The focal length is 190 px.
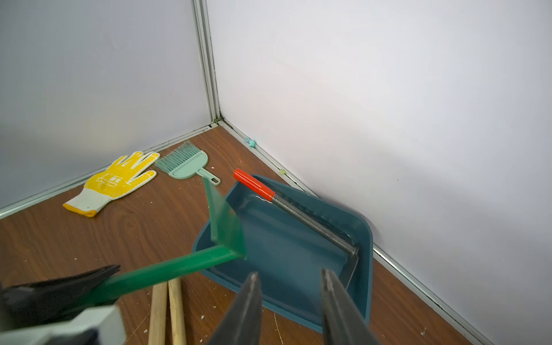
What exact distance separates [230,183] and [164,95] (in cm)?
32.4

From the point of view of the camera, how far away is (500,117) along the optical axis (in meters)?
0.25

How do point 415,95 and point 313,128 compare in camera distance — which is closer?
point 415,95

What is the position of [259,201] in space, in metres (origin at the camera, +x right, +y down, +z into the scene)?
(-0.073, 0.072, 0.540)

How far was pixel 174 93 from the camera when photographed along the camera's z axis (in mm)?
606

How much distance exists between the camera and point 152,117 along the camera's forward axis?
59.8cm

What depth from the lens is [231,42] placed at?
0.54 m

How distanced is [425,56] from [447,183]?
19.1cm

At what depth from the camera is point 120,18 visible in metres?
0.44

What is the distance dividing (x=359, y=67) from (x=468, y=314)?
0.52 m

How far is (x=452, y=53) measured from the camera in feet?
0.83

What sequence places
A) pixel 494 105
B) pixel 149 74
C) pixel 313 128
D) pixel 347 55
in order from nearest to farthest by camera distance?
pixel 494 105
pixel 347 55
pixel 313 128
pixel 149 74

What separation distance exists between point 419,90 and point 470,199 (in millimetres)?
182

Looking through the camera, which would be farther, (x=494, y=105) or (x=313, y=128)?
(x=313, y=128)

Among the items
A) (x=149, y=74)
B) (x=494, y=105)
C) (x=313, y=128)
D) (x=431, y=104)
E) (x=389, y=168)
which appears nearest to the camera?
(x=494, y=105)

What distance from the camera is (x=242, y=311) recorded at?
0.07m

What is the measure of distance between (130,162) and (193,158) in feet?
0.57

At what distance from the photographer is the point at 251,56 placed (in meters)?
0.51

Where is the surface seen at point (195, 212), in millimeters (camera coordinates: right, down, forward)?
(-240, 94, 511)

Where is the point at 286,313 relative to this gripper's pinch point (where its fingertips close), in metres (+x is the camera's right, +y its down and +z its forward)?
(0.000, 0.173, 0.236)

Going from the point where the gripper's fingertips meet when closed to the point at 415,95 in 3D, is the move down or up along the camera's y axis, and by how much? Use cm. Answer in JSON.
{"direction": "up", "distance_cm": 16.6}

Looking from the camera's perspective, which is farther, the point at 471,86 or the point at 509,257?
the point at 509,257

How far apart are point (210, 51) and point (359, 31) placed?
1.573 ft

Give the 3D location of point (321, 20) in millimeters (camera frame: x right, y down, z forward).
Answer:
(65, -258, 348)

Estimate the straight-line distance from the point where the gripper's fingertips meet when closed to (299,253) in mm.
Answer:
394

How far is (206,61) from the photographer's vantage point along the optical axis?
24.06 inches

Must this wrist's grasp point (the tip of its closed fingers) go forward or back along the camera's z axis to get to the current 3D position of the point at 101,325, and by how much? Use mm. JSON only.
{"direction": "forward", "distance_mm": 42}
